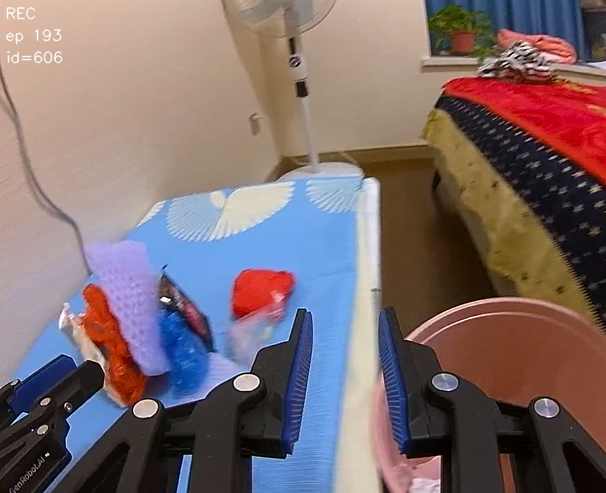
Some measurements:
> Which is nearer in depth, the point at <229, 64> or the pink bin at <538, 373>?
the pink bin at <538, 373>
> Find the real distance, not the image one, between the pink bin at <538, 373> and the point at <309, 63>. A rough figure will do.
150 cm
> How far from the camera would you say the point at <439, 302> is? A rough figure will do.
83 cm
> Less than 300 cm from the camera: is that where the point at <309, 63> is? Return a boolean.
true
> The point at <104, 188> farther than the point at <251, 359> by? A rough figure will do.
27 cm
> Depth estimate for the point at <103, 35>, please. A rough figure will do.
50 cm
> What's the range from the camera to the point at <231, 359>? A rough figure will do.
31 cm
